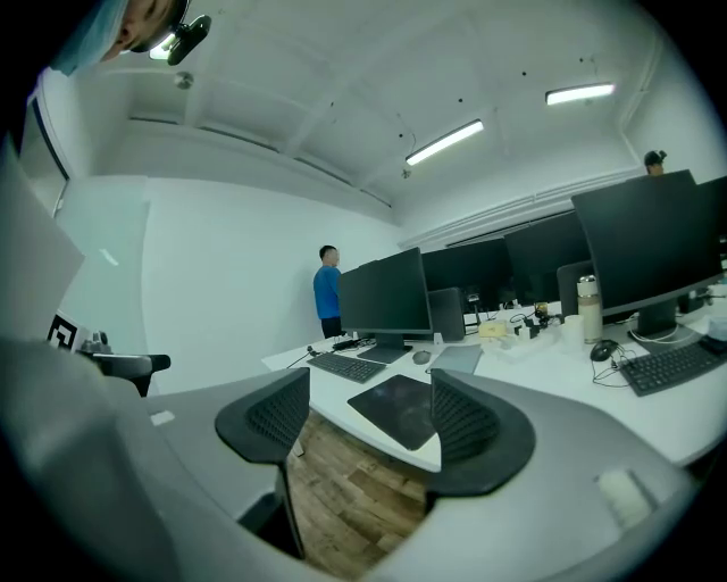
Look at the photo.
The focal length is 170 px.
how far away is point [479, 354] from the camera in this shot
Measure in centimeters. Roughly 51 cm.
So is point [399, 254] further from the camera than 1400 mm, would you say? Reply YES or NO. NO
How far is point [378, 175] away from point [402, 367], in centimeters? I'd say 342 cm.
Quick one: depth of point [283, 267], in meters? Roughly 1.83 m.
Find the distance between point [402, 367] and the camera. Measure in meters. The depth is 0.59 m.
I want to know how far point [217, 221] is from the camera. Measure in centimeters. Point [217, 221] sits about 136 cm away.
